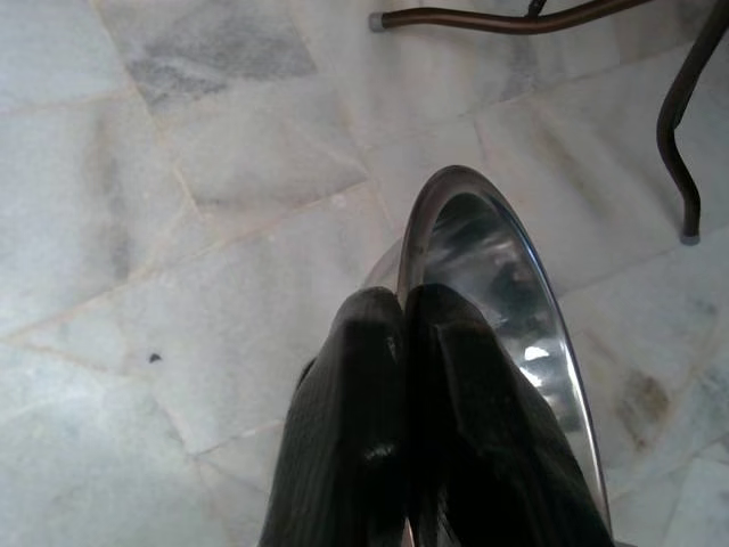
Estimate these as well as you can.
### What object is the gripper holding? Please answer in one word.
Bowl

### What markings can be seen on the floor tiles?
Grey and brown marbled streaks

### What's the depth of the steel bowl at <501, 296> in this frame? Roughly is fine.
8 inches.

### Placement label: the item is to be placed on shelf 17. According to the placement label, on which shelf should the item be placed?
The item should be placed on shelf 17.

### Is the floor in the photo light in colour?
Yes, the floor is light in colour.

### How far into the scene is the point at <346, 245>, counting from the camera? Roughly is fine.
26 inches.

